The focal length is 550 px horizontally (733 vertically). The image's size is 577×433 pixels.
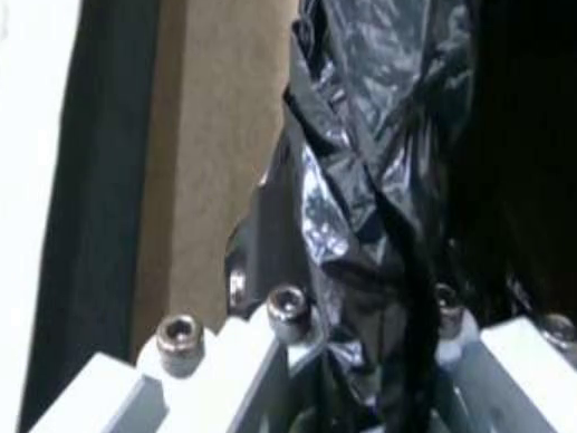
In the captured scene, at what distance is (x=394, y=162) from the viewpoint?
3.59 inches

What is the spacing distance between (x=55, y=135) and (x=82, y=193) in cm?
6.5

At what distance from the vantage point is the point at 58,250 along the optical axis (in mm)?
327

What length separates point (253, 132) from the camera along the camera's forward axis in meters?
0.633

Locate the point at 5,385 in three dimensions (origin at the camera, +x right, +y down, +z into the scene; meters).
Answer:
(-0.130, 0.058, 0.250)

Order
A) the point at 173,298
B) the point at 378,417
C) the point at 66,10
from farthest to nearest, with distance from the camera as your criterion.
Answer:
1. the point at 173,298
2. the point at 66,10
3. the point at 378,417

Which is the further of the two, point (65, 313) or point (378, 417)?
point (65, 313)

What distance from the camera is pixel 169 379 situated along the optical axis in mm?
89

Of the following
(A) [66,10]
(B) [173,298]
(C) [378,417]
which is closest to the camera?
(C) [378,417]

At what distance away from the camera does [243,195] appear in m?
0.625

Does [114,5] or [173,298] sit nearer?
[114,5]

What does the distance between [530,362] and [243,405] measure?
41 millimetres

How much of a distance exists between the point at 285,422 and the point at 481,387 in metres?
0.031

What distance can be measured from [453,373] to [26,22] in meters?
0.274

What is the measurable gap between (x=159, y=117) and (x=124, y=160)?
1.055 feet

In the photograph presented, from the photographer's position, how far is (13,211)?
0.878 ft

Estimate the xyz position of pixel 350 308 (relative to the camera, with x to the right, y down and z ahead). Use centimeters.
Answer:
(1.0, 1.1, 9.1)

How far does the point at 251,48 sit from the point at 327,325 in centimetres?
61.3

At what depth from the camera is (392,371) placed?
9.1 centimetres

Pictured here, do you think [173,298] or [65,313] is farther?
[173,298]

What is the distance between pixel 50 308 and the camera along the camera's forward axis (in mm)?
315

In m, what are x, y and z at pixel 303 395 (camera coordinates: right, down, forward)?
(0.002, 0.023, 0.095)

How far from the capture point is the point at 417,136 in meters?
0.092
